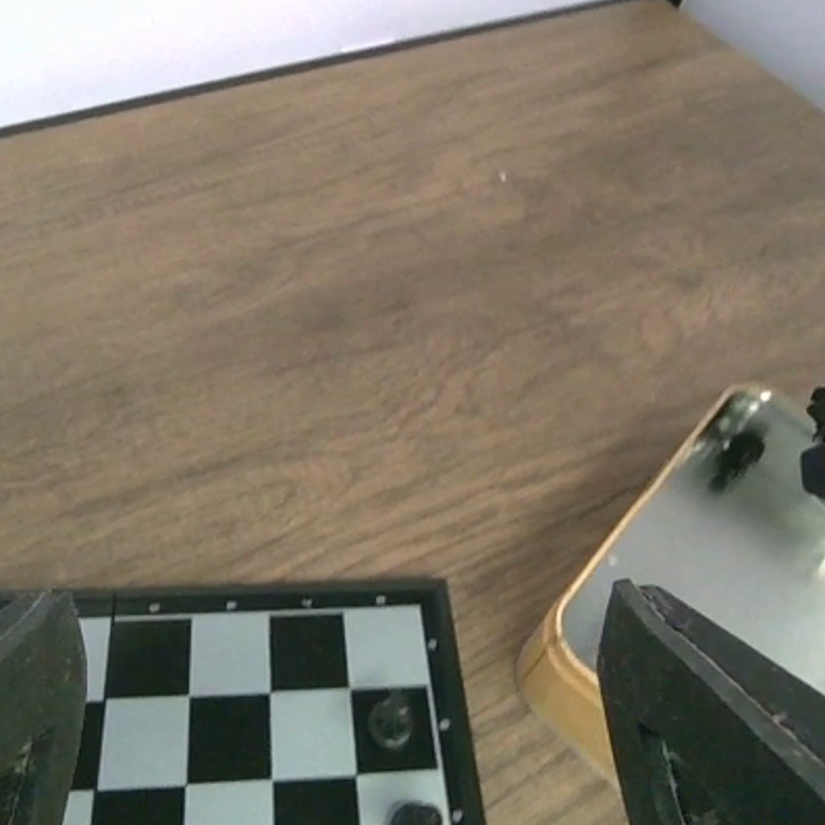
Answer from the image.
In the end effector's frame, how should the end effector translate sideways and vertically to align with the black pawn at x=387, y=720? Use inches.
right by 0.7 inches and down by 7.6 inches
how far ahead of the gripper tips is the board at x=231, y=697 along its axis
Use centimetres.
15.8 centimetres
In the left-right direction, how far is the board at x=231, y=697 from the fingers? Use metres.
left by 0.043 metres
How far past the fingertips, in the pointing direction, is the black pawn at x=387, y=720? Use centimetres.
15.1 centimetres
